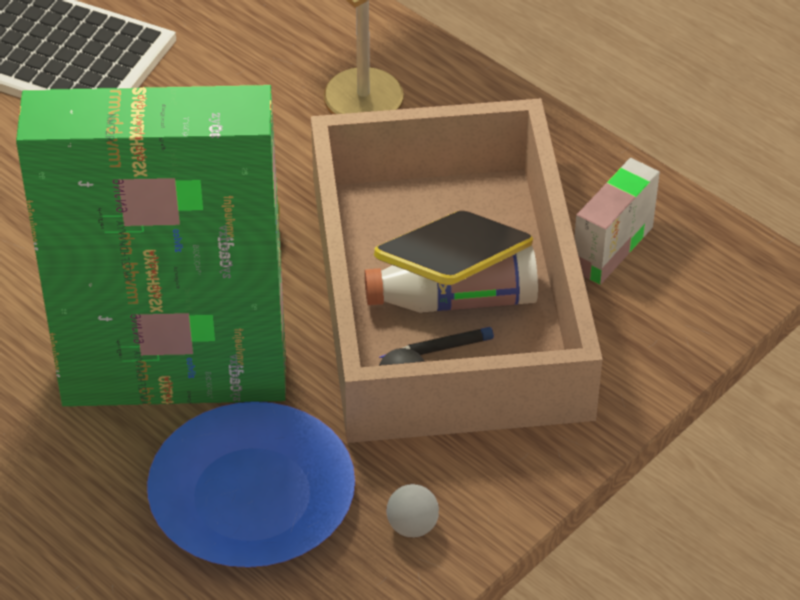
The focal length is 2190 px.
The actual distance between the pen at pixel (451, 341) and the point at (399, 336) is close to 0.05 metres.
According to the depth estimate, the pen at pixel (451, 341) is 1.79 metres from the camera.
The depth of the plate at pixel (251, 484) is 1.71 metres.
